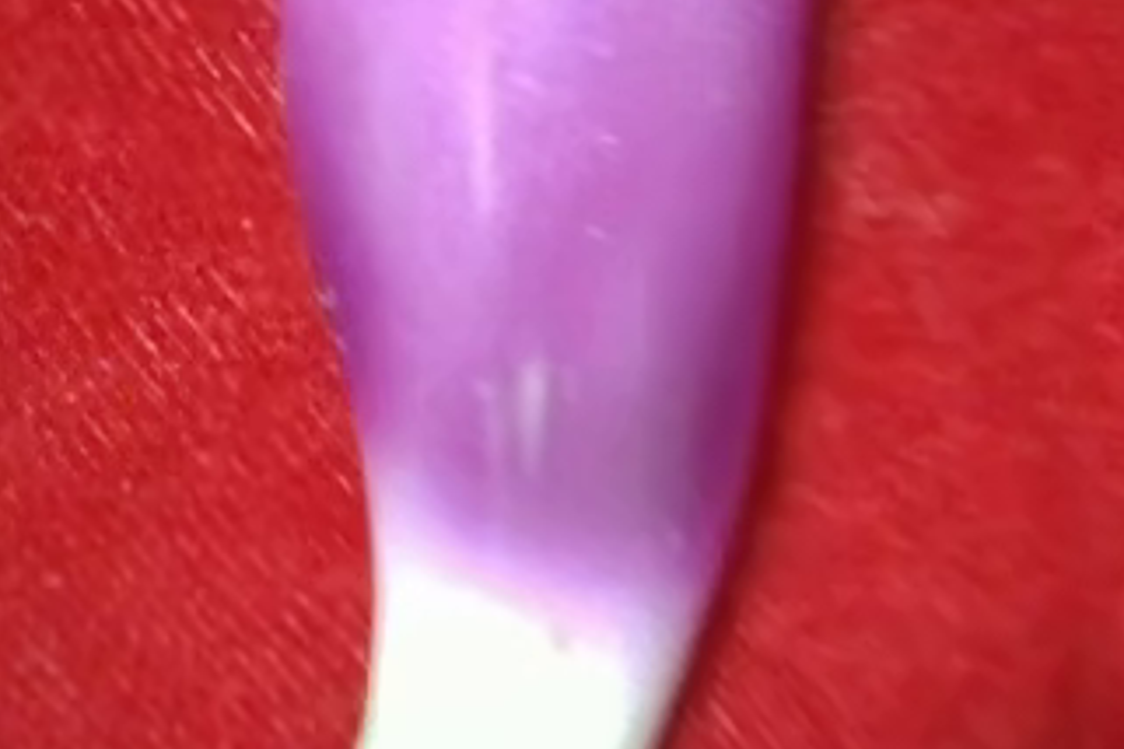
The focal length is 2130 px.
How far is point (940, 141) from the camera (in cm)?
23.0
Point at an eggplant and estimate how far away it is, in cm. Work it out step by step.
Pixel: (537, 99)
Endpoints: (323, 288), (782, 288)
Size in pixels = 782 - 323 = 459 px
Actual size: about 4.4 cm
Depth = focal length * actual size / size in pixels = 2130 * 4.4 / 459 = 20.4 cm
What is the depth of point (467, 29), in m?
0.185
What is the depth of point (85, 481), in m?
0.242
